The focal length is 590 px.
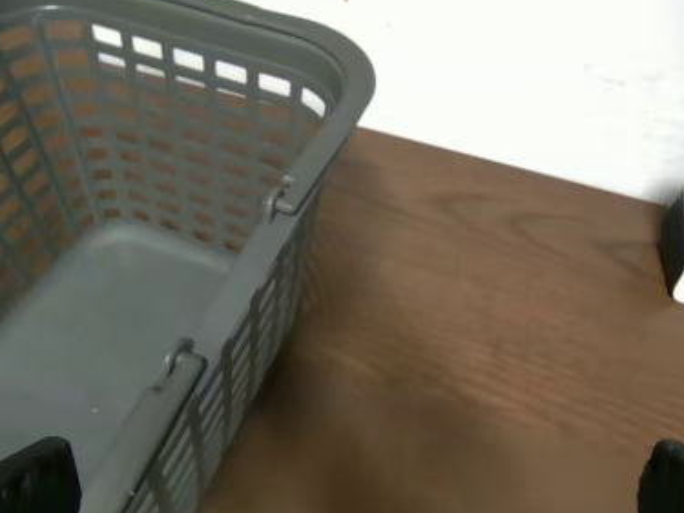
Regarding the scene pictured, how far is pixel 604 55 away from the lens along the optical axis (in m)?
0.628

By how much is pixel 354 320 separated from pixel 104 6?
0.346m

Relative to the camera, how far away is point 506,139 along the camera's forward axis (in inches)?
28.99

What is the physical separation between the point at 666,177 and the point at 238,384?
58.9 cm

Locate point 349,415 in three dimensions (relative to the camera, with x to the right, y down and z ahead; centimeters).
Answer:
(0.7, 14.1, 52.7)

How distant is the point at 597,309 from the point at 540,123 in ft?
0.769

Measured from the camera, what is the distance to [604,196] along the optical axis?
730mm

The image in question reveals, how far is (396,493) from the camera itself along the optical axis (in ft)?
1.594

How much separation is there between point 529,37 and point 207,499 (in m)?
0.557

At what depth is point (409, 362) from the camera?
1.853 feet

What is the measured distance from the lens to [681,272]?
23.94 inches

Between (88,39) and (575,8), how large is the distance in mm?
467

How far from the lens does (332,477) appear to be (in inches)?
19.30

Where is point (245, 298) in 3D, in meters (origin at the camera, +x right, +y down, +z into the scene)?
(-0.044, 0.019, 0.273)

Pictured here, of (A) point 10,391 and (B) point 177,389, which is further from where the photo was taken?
(A) point 10,391

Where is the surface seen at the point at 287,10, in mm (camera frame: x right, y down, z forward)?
(-64, -291, 702)

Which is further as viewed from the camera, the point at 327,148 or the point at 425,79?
the point at 425,79

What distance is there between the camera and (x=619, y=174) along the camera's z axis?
72.1 cm

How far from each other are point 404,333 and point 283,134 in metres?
0.238

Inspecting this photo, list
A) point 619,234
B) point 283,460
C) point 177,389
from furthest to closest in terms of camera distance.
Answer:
point 619,234 > point 283,460 > point 177,389

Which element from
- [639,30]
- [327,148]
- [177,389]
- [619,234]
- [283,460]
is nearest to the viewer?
[177,389]

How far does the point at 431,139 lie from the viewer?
0.770m

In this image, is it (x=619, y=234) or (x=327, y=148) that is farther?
(x=619, y=234)
